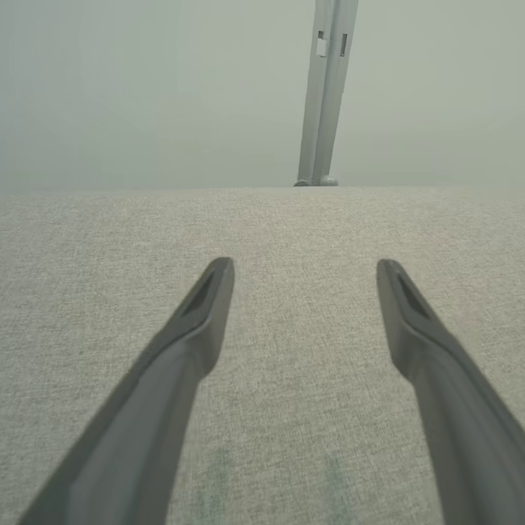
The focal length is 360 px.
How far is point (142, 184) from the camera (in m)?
0.65
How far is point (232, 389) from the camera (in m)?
0.17
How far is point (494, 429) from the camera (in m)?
0.06
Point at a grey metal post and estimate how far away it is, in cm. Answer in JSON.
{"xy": [327, 88], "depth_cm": 63.8}
